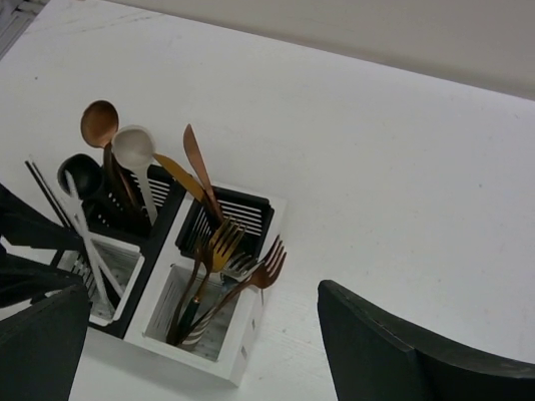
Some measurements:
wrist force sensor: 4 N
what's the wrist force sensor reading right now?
4 N
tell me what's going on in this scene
a black and white utensil holder sits on a white surface, filled with spoons, forks, knives and chopsticks in mixed colours. dark gripper parts reach in from the left and bottom edges. the rest of the surface is mostly empty.
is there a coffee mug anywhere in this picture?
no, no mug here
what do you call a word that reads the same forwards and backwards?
it's called a palindrome.
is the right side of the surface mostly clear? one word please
yes
Not the length, the width: how wide is the copper spoon @ (x=100, y=123) (centimeters)? Answer in a sentence.
The copper spoon @ (x=100, y=123) has a width of 4.2 centimetres.
